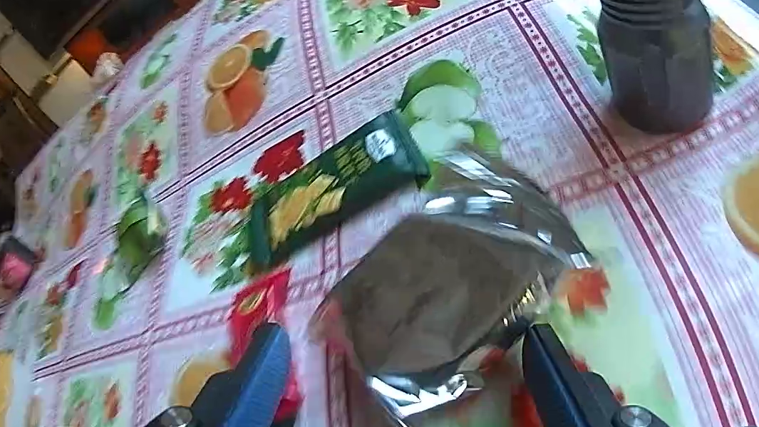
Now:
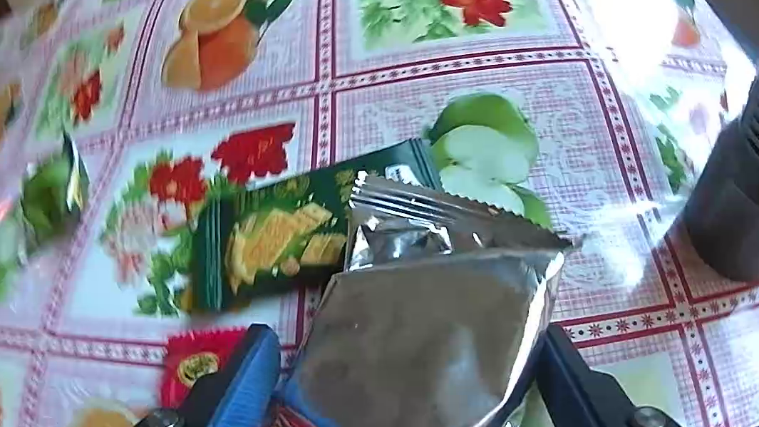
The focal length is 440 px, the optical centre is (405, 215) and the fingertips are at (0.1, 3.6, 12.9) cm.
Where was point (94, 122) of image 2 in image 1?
[161, 178]
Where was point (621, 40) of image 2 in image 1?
out of view
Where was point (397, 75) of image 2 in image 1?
[368, 71]
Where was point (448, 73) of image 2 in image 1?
[404, 56]
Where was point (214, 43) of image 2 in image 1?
[236, 92]
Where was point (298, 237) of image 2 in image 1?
[313, 200]
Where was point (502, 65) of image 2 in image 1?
[442, 35]
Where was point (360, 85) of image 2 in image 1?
[344, 88]
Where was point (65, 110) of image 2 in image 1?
[135, 178]
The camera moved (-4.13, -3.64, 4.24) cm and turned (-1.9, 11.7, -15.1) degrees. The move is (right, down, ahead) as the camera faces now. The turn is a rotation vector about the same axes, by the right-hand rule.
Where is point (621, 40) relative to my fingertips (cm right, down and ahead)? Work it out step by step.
Same point in image 1: out of view, so can't triangulate
Depth by eye ≈ 18.3 cm
Right of the camera ≈ 10.5 cm
Down from the camera ≈ -8.5 cm
From the fingertips = (right, down, depth) - fingertips = (10.5, -8.5, 18.3) - (0.1, 3.6, 12.9) = (10.4, -12.1, 5.4) cm
If I closed now, would that point be between the fingertips? no
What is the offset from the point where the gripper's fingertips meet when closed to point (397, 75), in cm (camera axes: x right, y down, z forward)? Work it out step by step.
Same point in image 1: (368, 71)
Lens distortion: small
Corrected for the turn = (368, 71) rotated by (1.9, -11.7, 15.1) degrees = (318, 33)
Shift in x = 318 - 397 = -79 px
Pixels from centre = 318 - 405 = -87 px
Depth = (focal length × move right - pixels from centre × move ahead) / shift = (440 × (-4.13) - (-87) × 4.24) / (-79) = (-1817.2 - (-368.88)) / (-79) = -1448.32 / (-79) = 18.3 cm
Right of the camera ≈ -0.4 cm
Down from the camera ≈ -6.1 cm
From the fingertips = (right, down, depth) - fingertips = (-0.4, -6.1, 18.3) - (0.1, 3.6, 12.9) = (-0.5, -9.7, 5.4) cm
If I closed now, would that point be between the fingertips? no
